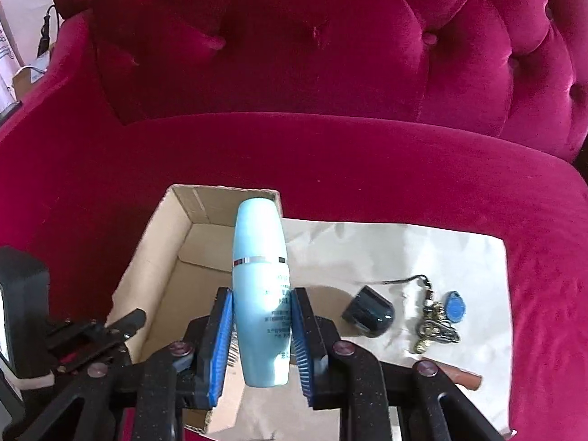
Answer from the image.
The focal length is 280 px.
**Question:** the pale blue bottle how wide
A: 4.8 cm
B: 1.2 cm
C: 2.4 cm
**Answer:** C

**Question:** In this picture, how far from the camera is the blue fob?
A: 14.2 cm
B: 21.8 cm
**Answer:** B

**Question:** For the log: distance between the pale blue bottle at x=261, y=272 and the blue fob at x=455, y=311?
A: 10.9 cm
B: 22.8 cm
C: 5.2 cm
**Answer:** B

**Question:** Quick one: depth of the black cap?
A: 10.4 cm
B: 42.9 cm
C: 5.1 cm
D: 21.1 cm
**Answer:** D

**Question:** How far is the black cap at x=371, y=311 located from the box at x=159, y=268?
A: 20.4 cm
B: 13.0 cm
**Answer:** A

